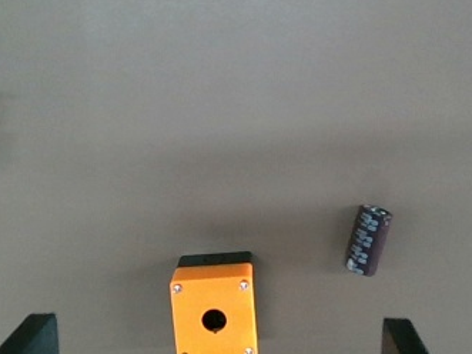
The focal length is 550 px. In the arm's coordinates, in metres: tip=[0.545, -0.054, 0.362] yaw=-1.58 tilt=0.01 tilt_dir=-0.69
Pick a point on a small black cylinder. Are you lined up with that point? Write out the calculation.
Small black cylinder: pixel (374, 220)
Going straight down, the gripper lands at: (245, 150)
Error right in the picture ≈ 0.120 m
Error up in the picture ≈ -0.065 m
Picture right, in the arm's axes = (cos(yaw), sin(yaw)) = (cos(-1.58), sin(-1.58)) = (-0.009, -1.000)
Picture up, in the arm's axes = (-sin(yaw), cos(yaw)) = (1.000, -0.009)
Move = error right * picture right + error up * picture up = 0.120 * (-0.009, -1.000) + (-0.065) * (1.000, -0.009) = (-0.066, -0.119) m
Target = tip + move = (0.545, -0.054) + (-0.066, -0.119) = (0.479, -0.173) m
Distance to move = sqrt((-0.066)^2 + (-0.119)^2) = 0.136 m
Lined up (within 0.02 m)? 0.136 >= 0.02, so no
